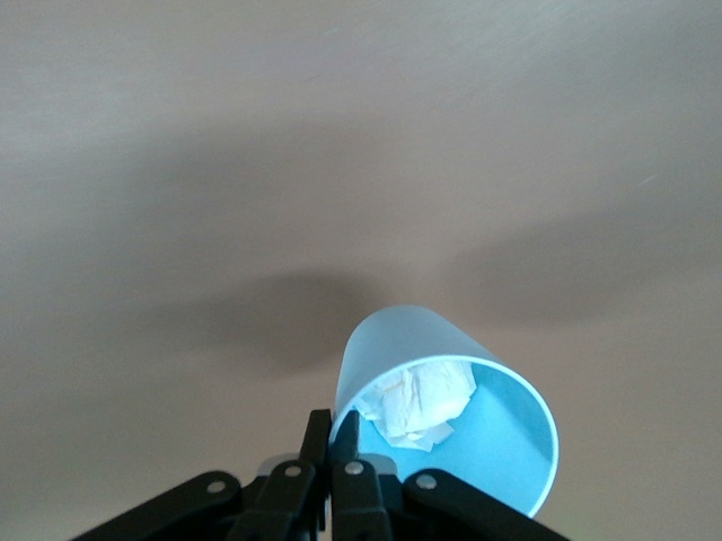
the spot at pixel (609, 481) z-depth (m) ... 0.364
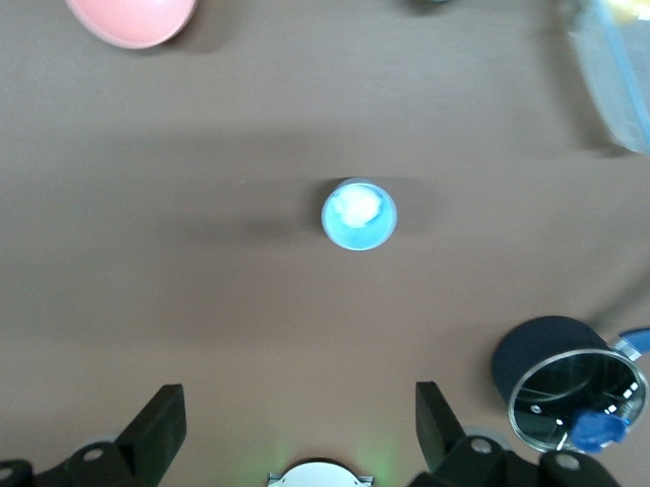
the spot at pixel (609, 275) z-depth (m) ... 0.528
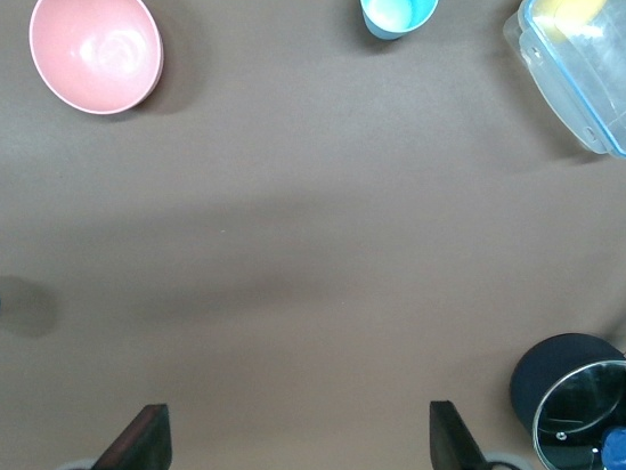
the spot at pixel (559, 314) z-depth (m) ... 0.563
